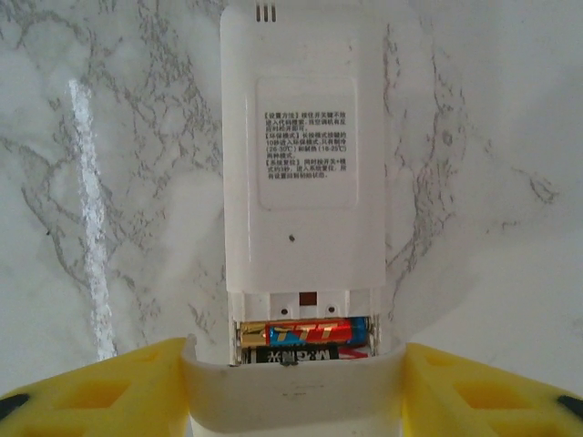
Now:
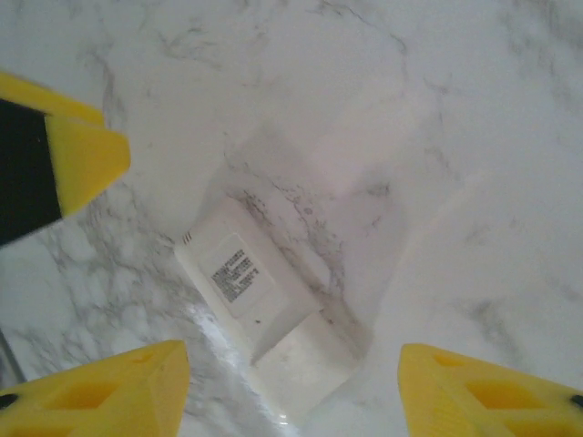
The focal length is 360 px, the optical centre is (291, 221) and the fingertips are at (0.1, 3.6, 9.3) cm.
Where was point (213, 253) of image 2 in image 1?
[295, 79]
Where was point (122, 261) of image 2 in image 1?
out of view
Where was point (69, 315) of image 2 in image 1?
out of view
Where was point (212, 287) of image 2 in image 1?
[255, 129]
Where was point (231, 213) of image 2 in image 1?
[364, 42]
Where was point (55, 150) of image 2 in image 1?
out of view
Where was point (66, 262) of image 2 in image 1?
out of view
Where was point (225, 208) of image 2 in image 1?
[363, 24]
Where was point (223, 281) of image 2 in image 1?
[280, 137]
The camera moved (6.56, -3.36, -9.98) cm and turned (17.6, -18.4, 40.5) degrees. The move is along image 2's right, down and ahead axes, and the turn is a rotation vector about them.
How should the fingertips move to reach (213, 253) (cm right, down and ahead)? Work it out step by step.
In image 1: (295, 79)
Lens distortion: small
Corrected for the turn = (295, 79) rotated by (-17.6, 18.4, -40.5) degrees = (348, 178)
Parallax in x = 348 - 213 = 135 px
Pixels from centre = 348 - 291 = 57 px
Depth = (focal length * move right - pixels from centre * move ahead) / parallax = (360 * 6.56 - 57 * (-9.98)) / 135 = (2361.6 - (-568.86)) / 135 = 2930.46 / 135 = 21.7 cm
Right of the camera = (x - centre x) * depth / focal length = (213 - 291) * 21.7 / 360 = -4.7 cm
Down from the camera = (y - centre y) * depth / focal length = (253 - 221) * 21.7 / 360 = 1.9 cm
From the fingertips = (right, down, depth) - fingertips = (-4.7, 1.9, 21.7) - (0.1, 3.6, 9.3) = (-4.8, -1.7, 12.4) cm
If I closed now, would that point be between the fingertips? no
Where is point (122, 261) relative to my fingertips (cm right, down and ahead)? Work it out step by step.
In image 1: out of view, so can't triangulate
Depth: about 25.9 cm
Right of the camera = (x - centre x) * depth / focal length = (122 - 291) * 25.9 / 360 = -12.2 cm
Down from the camera = (y - centre y) * depth / focal length = (261 - 221) * 25.9 / 360 = 2.9 cm
From the fingertips = (right, down, depth) - fingertips = (-12.2, 2.9, 25.9) - (0.1, 3.6, 9.3) = (-12.3, -0.7, 16.6) cm
If I closed now, would that point be between the fingertips? no
